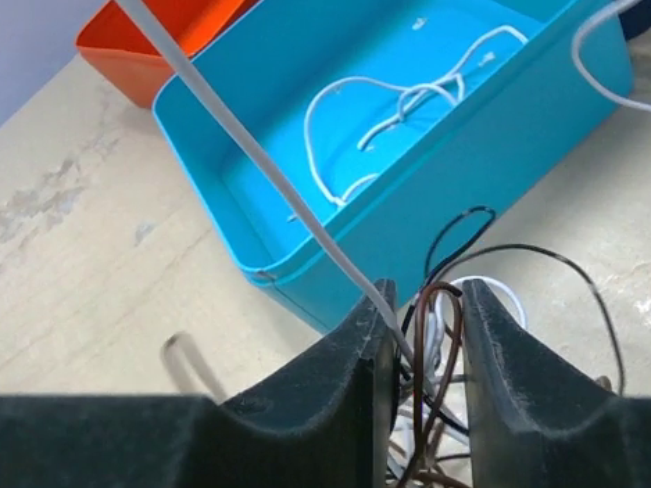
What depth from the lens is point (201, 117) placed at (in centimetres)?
36.7

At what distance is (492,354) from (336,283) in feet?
0.450

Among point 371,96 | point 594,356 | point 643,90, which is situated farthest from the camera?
point 371,96

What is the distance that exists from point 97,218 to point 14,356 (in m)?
0.099

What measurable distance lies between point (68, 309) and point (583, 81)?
1.056ft

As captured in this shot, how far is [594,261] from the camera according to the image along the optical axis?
0.695ft

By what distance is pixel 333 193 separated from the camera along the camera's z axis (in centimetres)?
31.1

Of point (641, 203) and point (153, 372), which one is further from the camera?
point (153, 372)

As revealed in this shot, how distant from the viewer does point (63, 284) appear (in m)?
0.414

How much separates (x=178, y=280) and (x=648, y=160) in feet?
0.816

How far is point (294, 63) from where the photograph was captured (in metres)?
0.373

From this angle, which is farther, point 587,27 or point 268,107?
point 268,107

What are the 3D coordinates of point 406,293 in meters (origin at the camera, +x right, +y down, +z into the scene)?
(0.034, 0.020, 0.247)

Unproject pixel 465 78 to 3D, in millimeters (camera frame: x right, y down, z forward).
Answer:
(72, -86, 302)

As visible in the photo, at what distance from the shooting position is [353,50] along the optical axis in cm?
37.5

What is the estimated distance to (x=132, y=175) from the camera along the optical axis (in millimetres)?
445

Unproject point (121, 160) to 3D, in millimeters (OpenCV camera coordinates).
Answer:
(-145, -61, 468)

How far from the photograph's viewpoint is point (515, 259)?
0.232m

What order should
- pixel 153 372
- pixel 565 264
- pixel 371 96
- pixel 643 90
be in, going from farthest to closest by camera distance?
pixel 371 96
pixel 153 372
pixel 643 90
pixel 565 264

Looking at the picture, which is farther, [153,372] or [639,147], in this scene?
[153,372]

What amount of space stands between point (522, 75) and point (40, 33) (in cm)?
60.6

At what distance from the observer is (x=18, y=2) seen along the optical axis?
652 mm

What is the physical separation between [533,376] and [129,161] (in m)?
0.419
